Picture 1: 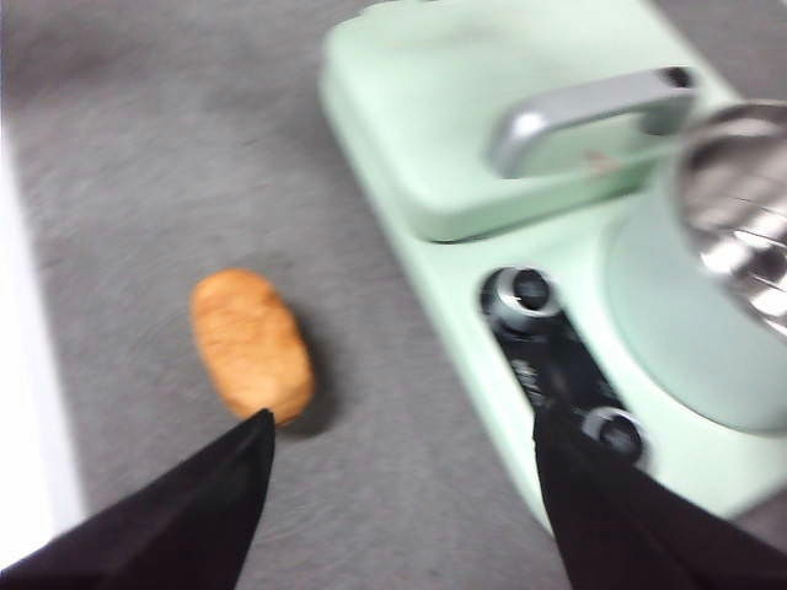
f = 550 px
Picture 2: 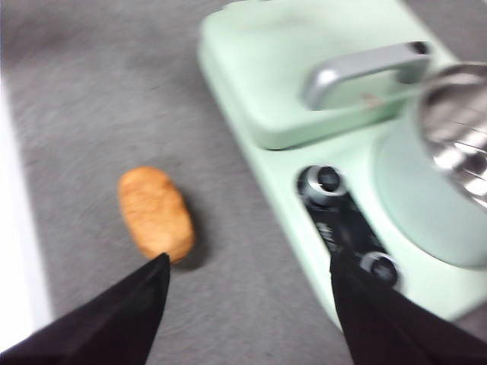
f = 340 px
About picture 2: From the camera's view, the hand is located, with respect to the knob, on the left.
